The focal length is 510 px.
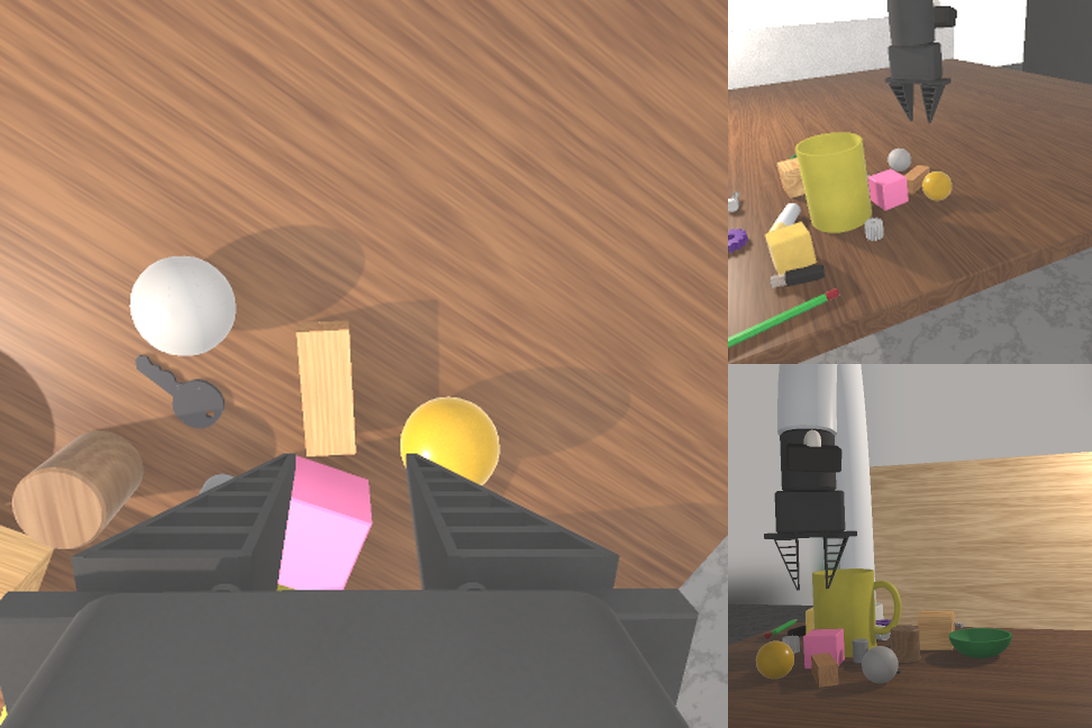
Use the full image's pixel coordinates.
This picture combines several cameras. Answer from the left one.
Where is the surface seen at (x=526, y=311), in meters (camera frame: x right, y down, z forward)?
(0.073, -0.024, 0.230)

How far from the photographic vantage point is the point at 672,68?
20.7cm

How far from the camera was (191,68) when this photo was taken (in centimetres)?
20.1

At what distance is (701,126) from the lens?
21.2 centimetres

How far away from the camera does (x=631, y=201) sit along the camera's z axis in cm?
21.9

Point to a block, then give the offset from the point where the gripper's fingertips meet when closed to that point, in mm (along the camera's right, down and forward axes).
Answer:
(327, 387), offset (-12, -16, 79)

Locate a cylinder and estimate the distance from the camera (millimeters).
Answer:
(77, 490), 201 millimeters

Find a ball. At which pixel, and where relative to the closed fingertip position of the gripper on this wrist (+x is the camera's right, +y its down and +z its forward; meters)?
[452, 437], offset (0.039, 0.004, 0.069)

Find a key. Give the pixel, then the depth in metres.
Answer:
(185, 395), 0.232 metres

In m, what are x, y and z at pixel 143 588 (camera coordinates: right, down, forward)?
(-0.033, 0.033, 0.075)

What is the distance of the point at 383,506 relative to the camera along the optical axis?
25.2 cm

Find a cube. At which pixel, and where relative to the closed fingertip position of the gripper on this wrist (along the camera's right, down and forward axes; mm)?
(323, 527), offset (-13, 42, 76)

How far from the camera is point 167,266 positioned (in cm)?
19.0

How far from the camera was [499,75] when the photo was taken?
0.673ft

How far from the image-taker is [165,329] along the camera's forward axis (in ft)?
0.616
